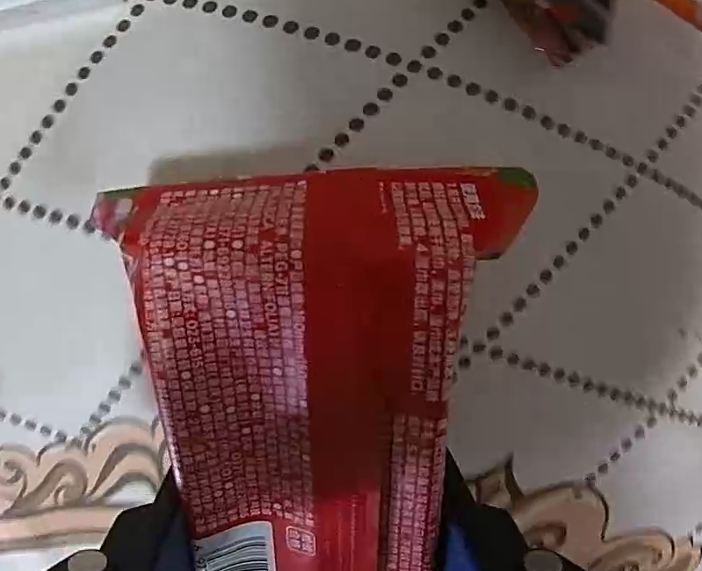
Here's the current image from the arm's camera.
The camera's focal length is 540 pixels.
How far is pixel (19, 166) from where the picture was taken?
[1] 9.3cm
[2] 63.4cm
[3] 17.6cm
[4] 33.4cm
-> [1] 9.3cm
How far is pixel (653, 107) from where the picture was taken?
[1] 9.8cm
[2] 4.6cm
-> [1] 9.8cm
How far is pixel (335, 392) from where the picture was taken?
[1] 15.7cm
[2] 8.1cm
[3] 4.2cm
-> [2] 8.1cm
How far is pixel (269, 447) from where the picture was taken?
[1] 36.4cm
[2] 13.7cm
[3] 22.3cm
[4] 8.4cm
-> [4] 8.4cm
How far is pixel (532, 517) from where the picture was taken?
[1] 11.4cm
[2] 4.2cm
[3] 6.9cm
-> [1] 11.4cm
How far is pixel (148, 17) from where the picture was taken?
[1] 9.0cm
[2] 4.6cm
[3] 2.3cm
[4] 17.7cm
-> [1] 9.0cm
